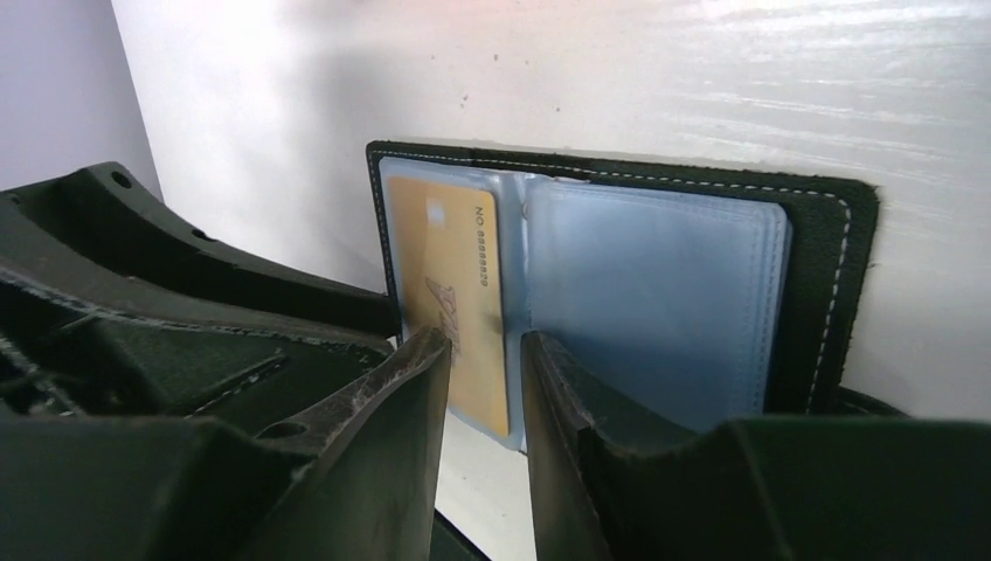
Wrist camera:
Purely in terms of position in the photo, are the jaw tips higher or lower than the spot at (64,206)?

Lower

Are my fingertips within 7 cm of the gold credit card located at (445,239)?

Yes

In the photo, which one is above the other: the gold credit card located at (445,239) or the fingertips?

The gold credit card located at (445,239)

